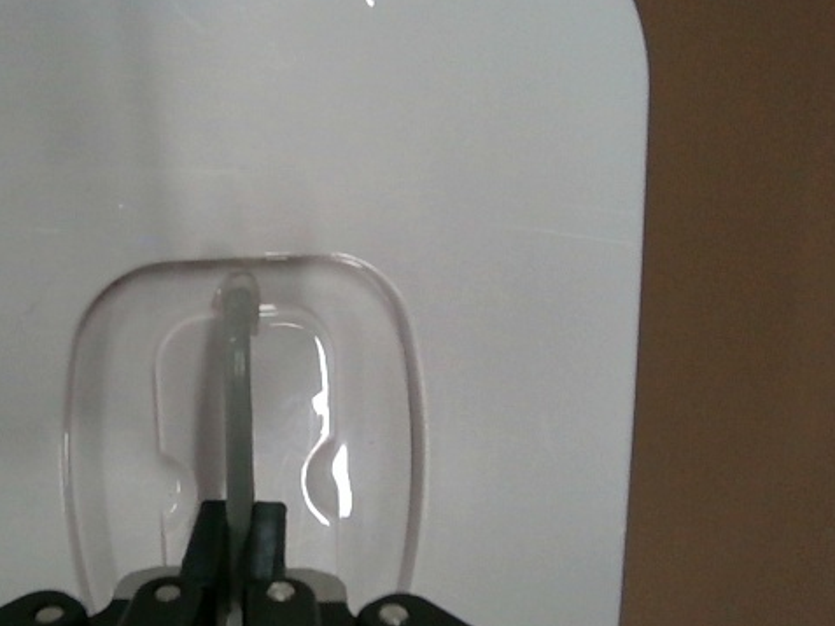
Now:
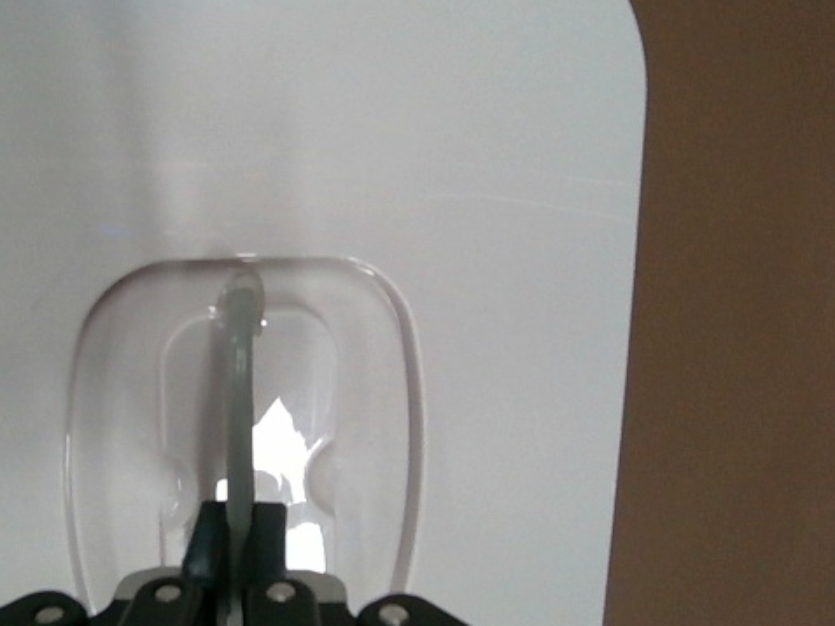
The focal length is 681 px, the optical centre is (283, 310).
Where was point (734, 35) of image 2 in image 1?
[793, 28]
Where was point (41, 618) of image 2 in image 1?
on the gripper
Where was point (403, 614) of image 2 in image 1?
on the gripper
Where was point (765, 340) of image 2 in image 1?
[805, 358]
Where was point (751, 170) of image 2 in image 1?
[802, 175]
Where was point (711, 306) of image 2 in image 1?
[750, 320]
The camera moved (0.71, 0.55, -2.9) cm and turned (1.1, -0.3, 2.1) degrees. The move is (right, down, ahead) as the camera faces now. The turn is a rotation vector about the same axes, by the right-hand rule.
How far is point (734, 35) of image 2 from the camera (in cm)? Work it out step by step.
Match in image 1: (793, 28)
Lens distortion: small
With the camera's turn undone = (793, 28) rotated by (-1.1, 0.3, -2.1) degrees = (784, 24)
Disparity in x = 784 - 734 = 50 px
Pixels from centre = 784 - 283 = 501 px
Depth = (focal length * move right - pixels from centre * move ahead) / disparity = (681 * 0.71 - 501 * (-2.9)) / 50 = (483.51 - (-1452.9)) / 50 = 1936.41 / 50 = 38.7 cm
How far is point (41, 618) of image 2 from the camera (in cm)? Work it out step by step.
Match in image 1: it moves with the camera, so can't triangulate
Depth by eye ≈ 10.9 cm
